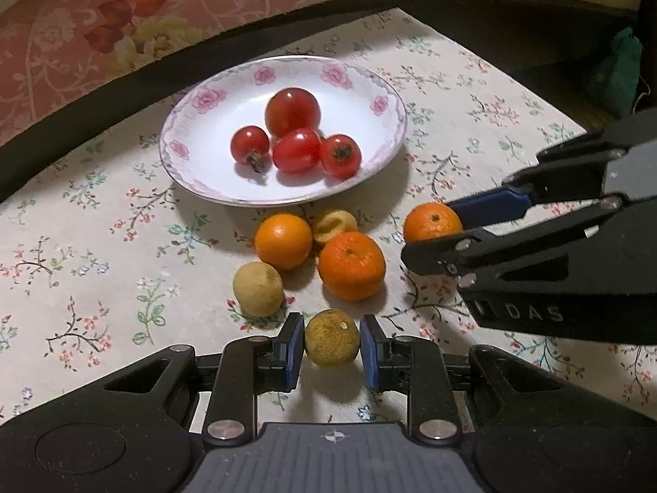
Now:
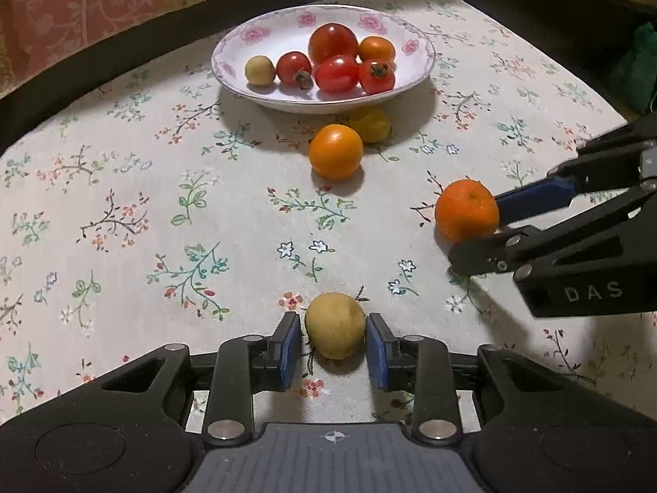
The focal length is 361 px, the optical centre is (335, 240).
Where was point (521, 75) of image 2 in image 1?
[502, 121]
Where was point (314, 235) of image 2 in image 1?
hidden
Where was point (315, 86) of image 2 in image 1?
[272, 167]
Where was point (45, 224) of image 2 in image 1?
[14, 330]
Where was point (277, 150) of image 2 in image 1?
[235, 251]
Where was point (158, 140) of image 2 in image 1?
[113, 236]
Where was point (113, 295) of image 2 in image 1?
hidden
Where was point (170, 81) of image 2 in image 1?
[124, 157]
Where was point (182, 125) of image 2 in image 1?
[136, 217]
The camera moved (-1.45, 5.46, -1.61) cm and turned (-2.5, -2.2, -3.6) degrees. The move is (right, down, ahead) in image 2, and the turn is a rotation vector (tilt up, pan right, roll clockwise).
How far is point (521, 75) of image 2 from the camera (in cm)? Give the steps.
Match in image 1: (502, 121)
Lens distortion: too large to triangulate
Depth by eye ≈ 30.5 cm
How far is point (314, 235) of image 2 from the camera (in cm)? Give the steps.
Match in image 1: hidden, so can't triangulate
Depth by eye ≈ 20.1 cm
